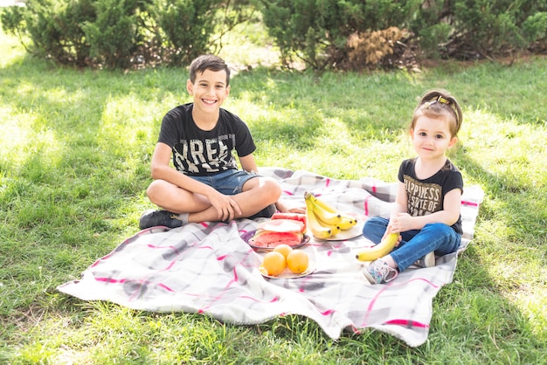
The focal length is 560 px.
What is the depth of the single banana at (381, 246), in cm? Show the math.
Opposite edges: (357, 260), (400, 235)
Physical size ≈ 29.6 cm
Apparent size = √((400 − 357)² + (260 − 235)²) = 50 px
Depth = focal length × physical size / apparent size = 560 × 29.6 / 50 = 331.5 cm
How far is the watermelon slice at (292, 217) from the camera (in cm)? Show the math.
Opposite edges: (273, 214), (306, 229)
Physical size ≈ 25.7 cm
Apparent size = √((306 − 273)² + (229 − 214)²) = 36 px
Depth = focal length × physical size / apparent size = 560 × 25.7 / 36 = 399.8 cm
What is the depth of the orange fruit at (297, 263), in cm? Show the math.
Opposite edges: (297, 249), (297, 274)
Physical size ≈ 14.4 cm
Apparent size = 274 − 249 = 25 px
Depth = focal length × physical size / apparent size = 560 × 14.4 / 25 = 322.6 cm
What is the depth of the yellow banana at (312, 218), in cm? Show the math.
Opposite edges: (305, 201), (332, 235)
Physical size ≈ 30.3 cm
Apparent size = √((332 − 305)² + (235 − 201)²) = 43 px
Depth = focal length × physical size / apparent size = 560 × 30.3 / 43 = 394.6 cm
